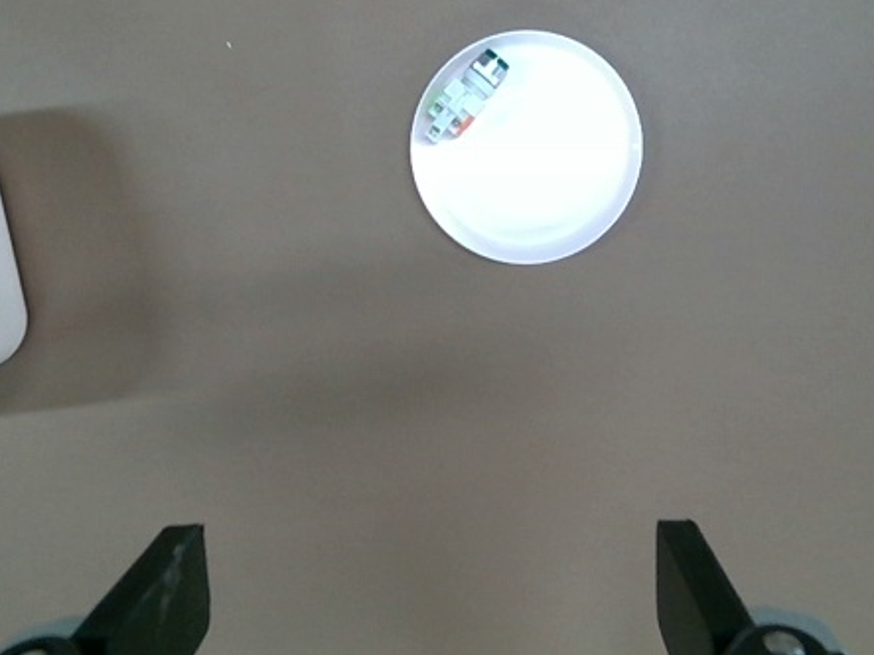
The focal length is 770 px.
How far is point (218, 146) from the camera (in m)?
0.64
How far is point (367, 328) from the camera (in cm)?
65.5
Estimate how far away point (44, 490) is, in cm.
69.2
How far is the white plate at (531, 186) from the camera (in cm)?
61.3
